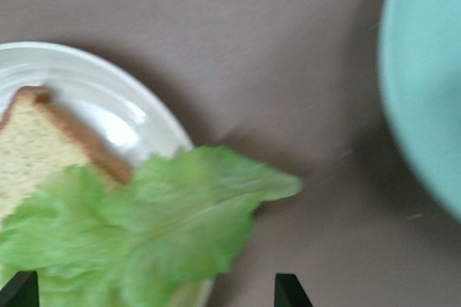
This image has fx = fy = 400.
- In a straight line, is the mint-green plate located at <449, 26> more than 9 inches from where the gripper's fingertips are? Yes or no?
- no
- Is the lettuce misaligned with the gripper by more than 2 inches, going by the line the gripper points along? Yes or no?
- no
